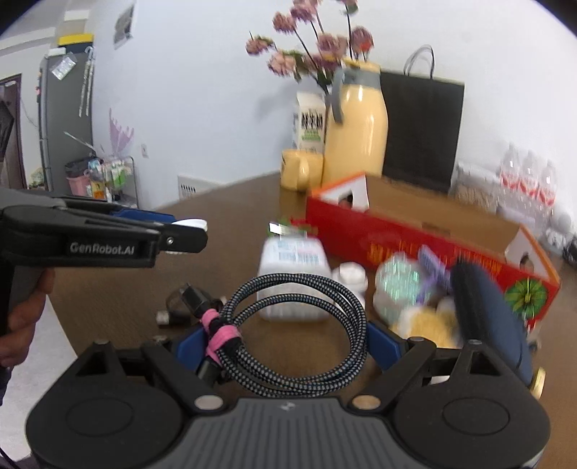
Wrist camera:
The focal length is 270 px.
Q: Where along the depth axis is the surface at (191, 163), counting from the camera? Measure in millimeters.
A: 1219 millimetres
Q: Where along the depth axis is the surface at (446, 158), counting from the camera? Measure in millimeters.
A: 525 millimetres
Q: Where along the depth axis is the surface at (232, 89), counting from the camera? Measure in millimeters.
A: 912 millimetres
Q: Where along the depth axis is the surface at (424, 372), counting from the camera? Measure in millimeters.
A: 74 millimetres
